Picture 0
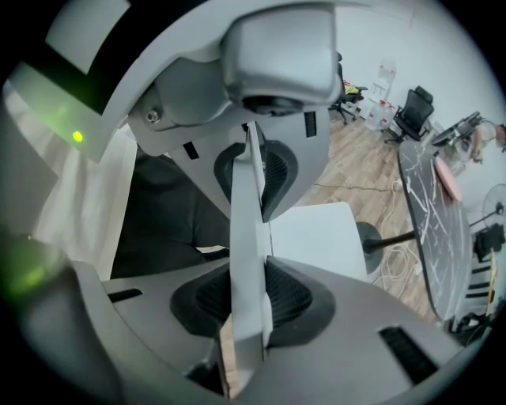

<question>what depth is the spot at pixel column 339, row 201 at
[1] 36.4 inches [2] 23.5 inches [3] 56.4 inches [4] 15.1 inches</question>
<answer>1</answer>
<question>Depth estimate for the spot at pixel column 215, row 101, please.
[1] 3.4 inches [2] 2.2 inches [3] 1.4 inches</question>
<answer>1</answer>
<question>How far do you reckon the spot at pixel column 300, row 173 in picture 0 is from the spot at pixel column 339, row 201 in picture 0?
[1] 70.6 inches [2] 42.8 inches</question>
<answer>2</answer>
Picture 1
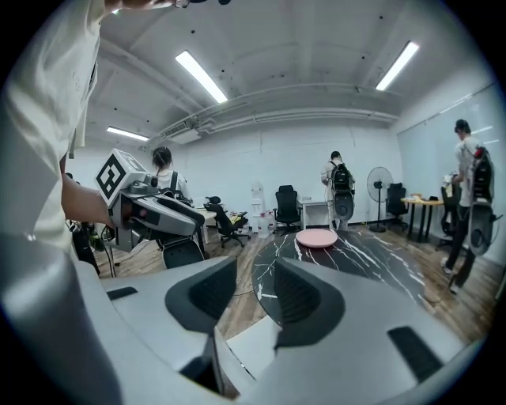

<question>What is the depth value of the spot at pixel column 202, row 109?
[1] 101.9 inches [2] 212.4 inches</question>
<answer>1</answer>
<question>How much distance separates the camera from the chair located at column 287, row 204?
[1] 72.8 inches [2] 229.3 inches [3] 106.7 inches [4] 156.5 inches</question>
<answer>3</answer>
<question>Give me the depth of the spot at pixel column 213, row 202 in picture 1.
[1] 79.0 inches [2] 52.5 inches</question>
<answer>1</answer>
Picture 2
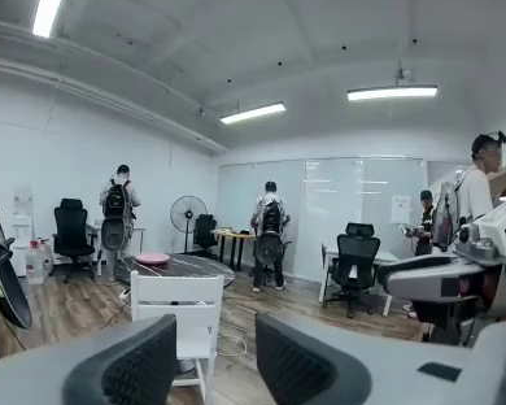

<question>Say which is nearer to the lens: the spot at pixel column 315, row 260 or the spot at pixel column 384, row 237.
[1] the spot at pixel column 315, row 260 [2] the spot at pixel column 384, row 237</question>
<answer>2</answer>
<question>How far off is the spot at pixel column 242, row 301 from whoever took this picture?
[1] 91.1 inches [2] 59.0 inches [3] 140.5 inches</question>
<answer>1</answer>
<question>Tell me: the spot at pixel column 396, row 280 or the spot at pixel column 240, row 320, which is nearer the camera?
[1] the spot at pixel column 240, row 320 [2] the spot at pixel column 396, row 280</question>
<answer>2</answer>
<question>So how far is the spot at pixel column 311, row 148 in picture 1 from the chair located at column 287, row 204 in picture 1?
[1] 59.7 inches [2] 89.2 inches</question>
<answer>1</answer>
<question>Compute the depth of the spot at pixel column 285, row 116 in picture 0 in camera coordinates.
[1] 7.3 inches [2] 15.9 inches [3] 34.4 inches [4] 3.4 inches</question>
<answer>4</answer>
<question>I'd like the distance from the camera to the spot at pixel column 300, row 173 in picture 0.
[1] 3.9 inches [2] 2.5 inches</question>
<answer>1</answer>
